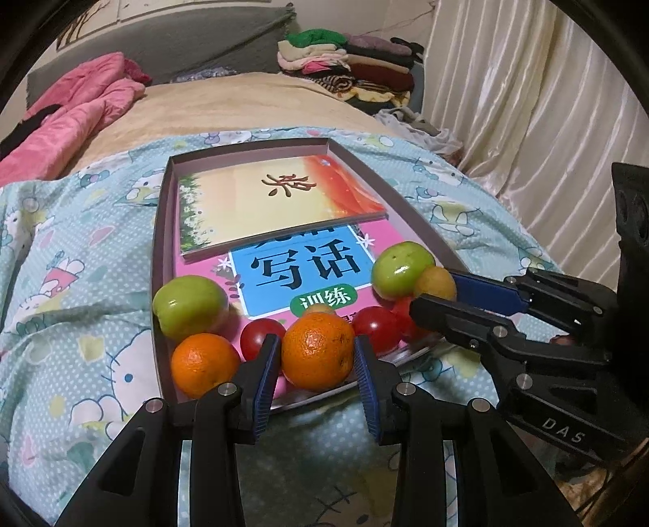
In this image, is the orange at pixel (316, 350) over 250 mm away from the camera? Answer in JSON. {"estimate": false}
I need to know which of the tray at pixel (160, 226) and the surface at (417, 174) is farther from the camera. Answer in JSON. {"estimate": "surface at (417, 174)"}
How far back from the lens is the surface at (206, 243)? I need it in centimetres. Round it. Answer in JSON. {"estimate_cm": 19}
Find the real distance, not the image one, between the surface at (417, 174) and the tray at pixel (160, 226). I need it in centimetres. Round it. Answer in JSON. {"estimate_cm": 37}
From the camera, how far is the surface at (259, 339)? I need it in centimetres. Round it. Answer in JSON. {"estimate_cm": 13}
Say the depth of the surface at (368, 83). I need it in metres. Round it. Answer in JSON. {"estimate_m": 1.24}
